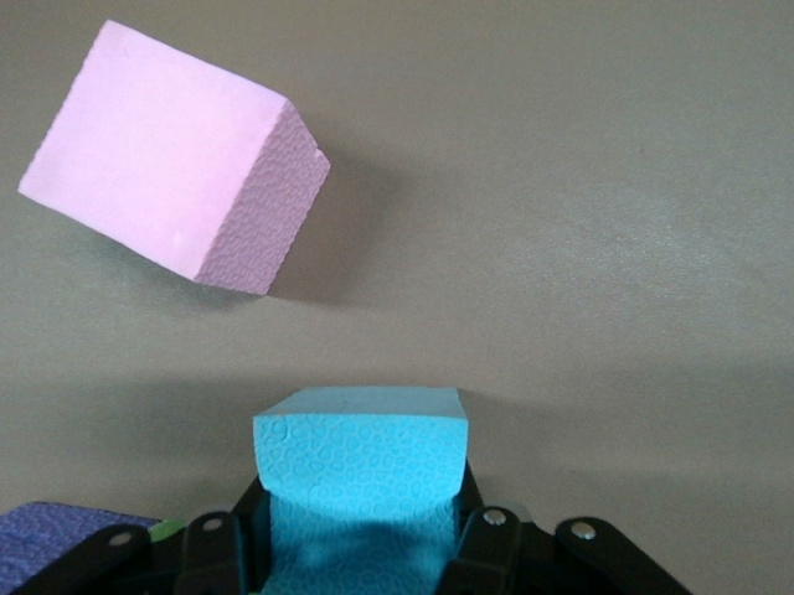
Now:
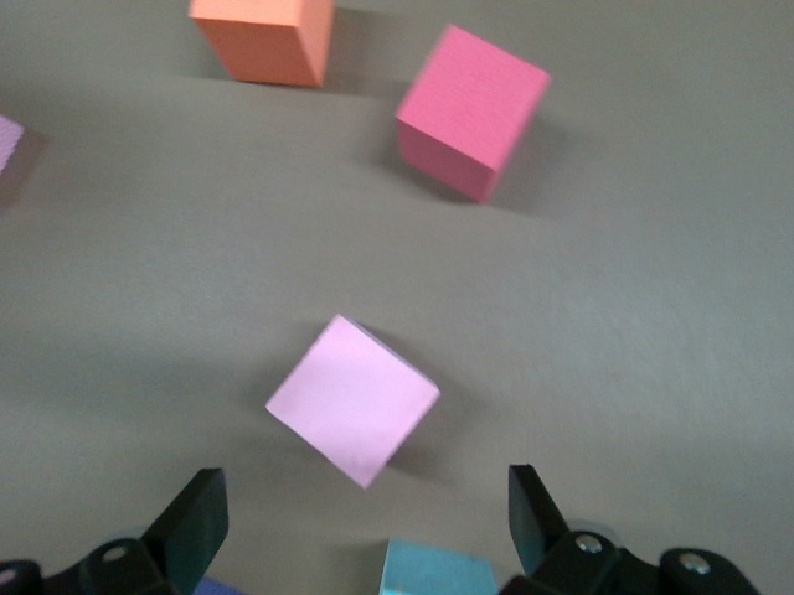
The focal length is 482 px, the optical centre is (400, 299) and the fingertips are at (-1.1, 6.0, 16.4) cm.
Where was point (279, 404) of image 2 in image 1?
[38, 182]
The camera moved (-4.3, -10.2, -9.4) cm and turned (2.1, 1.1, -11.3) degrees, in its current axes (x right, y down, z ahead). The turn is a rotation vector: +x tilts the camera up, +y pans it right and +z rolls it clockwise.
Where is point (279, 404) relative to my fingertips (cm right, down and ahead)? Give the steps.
Same point in image 1: (38, 182)
Lens distortion: small
Corrected for the turn = (38, 182) rotated by (-2.1, -1.1, 11.3) degrees = (56, 129)
Shift in y = 129 - 404 = -275 px
Pixels from centre = 129 - 299 = -170 px
Depth = (focal length · move down - pixels from centre · move ahead) / shift = (482 · (-10.2) - (-170) · (-9.4)) / (-275) = (-4916.4 - 1598) / (-275) = -6514.4 / (-275) = 23.7 cm
Right of the camera = (x - centre x) · depth / focal length = (279 - 400) · 23.7 / 482 = -5.9 cm
Down from the camera = (y - centre y) · depth / focal length = (404 - 299) · 23.7 / 482 = 5.2 cm
Offset = (right, down, depth) - fingertips = (-5.9, 5.2, 23.7) - (-1.1, 6.0, 16.4) = (-4.8, -0.8, 7.3) cm
Between the fingers? no
